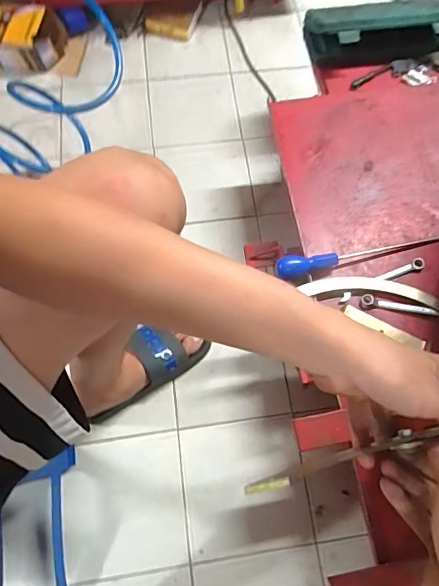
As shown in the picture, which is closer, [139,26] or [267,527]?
[267,527]

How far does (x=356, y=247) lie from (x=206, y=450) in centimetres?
41.7

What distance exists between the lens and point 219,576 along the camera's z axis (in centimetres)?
66.7

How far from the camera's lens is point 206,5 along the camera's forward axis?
3.347ft

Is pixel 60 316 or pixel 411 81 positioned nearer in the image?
pixel 60 316

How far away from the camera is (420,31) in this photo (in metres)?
0.73

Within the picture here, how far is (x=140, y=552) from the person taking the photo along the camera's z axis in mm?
682

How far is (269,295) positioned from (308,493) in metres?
0.54

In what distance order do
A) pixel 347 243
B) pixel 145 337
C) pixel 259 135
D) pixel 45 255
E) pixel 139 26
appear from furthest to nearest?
pixel 139 26 → pixel 259 135 → pixel 145 337 → pixel 347 243 → pixel 45 255

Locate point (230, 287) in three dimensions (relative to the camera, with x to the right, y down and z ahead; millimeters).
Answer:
(8, -4, 274)

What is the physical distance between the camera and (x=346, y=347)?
265mm

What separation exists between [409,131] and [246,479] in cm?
65.0

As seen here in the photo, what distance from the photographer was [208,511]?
2.295ft

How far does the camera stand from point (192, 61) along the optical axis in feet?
3.34

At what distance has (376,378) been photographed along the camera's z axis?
0.27 m

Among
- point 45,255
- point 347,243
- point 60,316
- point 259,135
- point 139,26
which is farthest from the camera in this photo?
point 139,26

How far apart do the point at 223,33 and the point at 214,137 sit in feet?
0.95

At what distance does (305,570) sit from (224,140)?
2.719 ft

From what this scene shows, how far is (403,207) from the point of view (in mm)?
670

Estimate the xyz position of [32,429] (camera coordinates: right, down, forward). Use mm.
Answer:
(-177, 130, 419)

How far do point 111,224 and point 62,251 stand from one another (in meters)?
0.03

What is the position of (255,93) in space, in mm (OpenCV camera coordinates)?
(85, -462, 979)

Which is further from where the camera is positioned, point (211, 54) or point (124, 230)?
point (211, 54)
